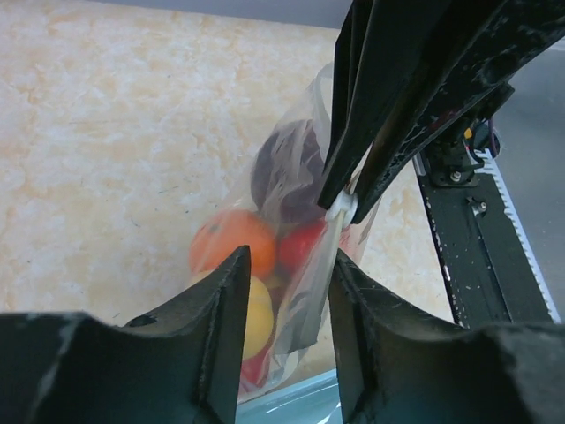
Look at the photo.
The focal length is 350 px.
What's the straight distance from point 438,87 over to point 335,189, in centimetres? 5.2 cm
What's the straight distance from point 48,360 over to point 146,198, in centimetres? 40.3 cm
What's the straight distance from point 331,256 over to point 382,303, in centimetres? 4.5 cm
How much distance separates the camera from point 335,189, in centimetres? 13.6 cm
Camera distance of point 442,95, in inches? 4.1 in
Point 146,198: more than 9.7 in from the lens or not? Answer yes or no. Yes
